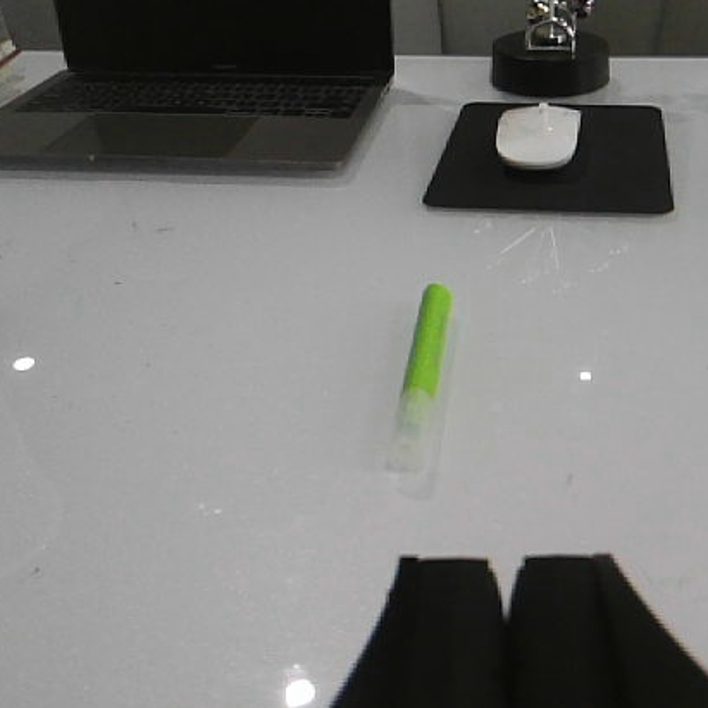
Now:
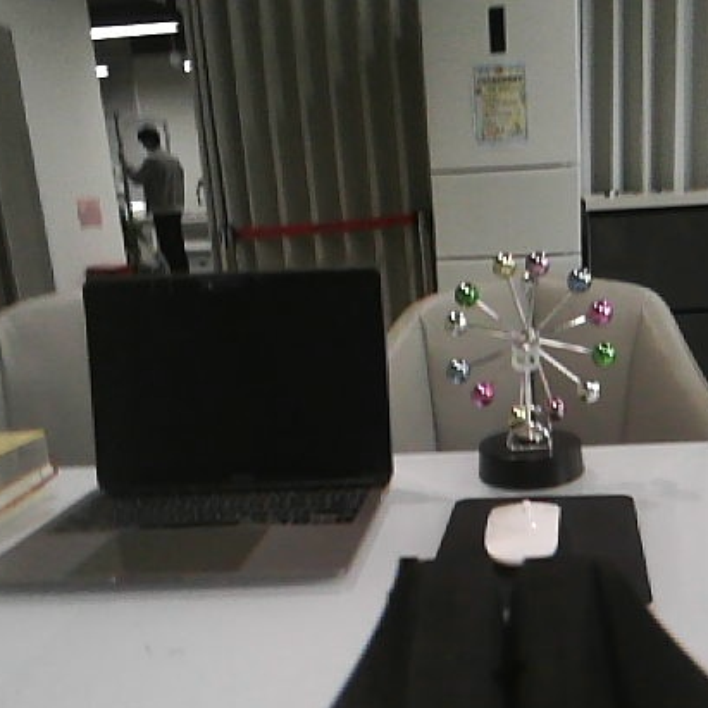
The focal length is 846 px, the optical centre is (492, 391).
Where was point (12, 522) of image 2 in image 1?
out of view
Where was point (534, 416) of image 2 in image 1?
[558, 10]
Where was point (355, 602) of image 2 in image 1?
[354, 195]
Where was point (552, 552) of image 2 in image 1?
[568, 158]
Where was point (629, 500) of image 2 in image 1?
[657, 112]
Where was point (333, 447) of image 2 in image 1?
[326, 34]
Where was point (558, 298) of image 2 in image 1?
out of view
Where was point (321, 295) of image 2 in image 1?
out of view
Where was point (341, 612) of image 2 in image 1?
[341, 206]
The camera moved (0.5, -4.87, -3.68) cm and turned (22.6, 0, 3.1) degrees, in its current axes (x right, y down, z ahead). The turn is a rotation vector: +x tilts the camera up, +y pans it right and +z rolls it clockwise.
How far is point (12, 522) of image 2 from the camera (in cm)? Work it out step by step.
Match in image 1: out of view, so can't triangulate
Estimated depth ≈ 80.8 cm
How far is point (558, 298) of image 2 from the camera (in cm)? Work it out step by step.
Match in image 1: out of view, so can't triangulate
Estimated depth ≈ 110.5 cm
